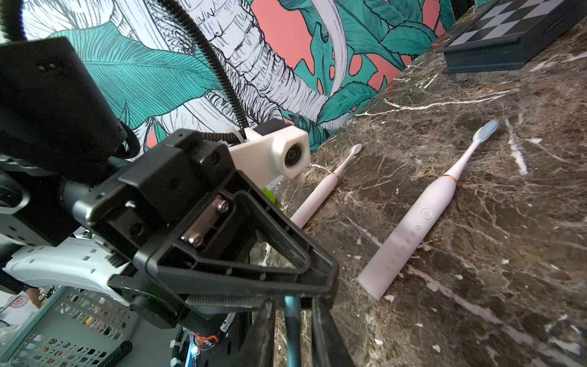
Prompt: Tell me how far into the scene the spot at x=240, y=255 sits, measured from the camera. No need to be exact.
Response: about 13 centimetres

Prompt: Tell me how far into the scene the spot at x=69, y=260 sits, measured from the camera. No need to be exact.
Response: about 24 centimetres

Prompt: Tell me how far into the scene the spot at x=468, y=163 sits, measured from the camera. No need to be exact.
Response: about 22 centimetres

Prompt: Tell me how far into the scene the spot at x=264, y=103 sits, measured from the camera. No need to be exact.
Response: about 51 centimetres

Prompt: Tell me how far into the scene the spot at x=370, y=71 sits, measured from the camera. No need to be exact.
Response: about 54 centimetres

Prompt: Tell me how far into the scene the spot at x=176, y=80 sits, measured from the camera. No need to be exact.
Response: about 45 centimetres

